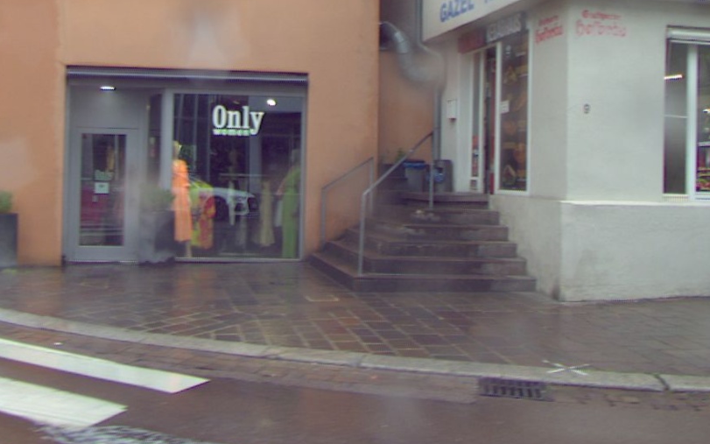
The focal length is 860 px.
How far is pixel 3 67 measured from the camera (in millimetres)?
12192

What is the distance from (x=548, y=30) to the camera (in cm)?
1053

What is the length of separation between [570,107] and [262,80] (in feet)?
16.2

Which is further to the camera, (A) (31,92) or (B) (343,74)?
(B) (343,74)

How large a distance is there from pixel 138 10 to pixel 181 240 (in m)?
3.48

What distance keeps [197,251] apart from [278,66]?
120 inches

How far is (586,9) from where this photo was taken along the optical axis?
1038 centimetres

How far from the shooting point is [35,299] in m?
12.5

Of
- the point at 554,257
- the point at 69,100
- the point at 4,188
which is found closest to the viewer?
the point at 554,257

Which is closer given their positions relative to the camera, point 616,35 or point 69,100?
point 616,35

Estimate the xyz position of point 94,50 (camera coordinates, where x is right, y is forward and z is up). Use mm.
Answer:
(-3929, 12503, 2484)

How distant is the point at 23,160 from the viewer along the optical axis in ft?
40.5

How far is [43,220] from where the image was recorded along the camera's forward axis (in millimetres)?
12529

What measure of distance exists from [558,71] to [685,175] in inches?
83.7

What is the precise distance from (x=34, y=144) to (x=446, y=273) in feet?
20.8

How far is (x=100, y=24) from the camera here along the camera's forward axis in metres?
12.5

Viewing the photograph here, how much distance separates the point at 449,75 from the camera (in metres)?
13.7

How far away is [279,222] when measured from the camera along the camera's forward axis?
13786 millimetres

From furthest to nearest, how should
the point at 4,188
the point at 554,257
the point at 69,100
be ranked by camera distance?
the point at 69,100 → the point at 4,188 → the point at 554,257

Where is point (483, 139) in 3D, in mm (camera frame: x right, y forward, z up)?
(1910, 13449, 1219)

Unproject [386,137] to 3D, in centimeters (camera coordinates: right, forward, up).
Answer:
(49, 1426, 134)

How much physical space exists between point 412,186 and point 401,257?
77.2 inches
